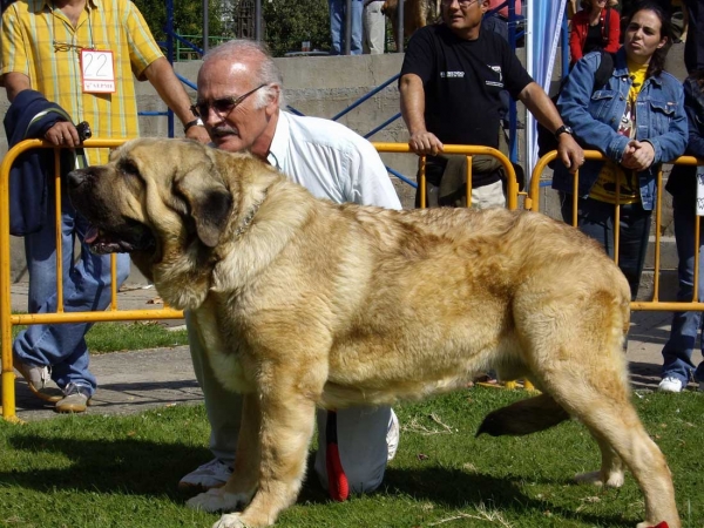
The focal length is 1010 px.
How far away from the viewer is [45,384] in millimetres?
7074

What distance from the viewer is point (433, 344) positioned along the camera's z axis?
4.34 m

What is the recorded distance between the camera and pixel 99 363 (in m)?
8.08

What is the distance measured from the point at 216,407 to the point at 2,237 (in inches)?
79.3

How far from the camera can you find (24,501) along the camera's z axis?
4.61 m

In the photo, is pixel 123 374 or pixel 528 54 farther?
pixel 528 54

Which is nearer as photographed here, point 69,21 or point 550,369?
point 550,369

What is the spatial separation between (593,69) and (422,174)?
1504mm

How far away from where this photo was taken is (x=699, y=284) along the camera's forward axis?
24.2ft

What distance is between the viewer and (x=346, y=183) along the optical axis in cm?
503

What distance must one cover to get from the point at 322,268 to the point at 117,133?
3.29 meters

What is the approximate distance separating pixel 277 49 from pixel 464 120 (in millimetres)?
26943

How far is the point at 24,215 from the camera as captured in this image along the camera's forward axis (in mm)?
6273

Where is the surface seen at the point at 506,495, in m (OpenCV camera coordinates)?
(0.73, 1.10, 4.81)

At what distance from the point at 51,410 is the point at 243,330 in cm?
297

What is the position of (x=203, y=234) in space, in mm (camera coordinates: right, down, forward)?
(-596, -120, 4051)

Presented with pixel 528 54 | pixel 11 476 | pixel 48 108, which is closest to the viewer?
pixel 11 476

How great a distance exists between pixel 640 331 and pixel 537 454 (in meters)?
4.15

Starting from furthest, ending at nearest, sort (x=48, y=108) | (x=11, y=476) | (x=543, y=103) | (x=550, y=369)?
(x=543, y=103) → (x=48, y=108) → (x=11, y=476) → (x=550, y=369)

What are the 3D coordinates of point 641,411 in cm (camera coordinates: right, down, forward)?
(187, 95, 654)

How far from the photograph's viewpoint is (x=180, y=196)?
4.14 meters

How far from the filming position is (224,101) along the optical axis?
473 centimetres
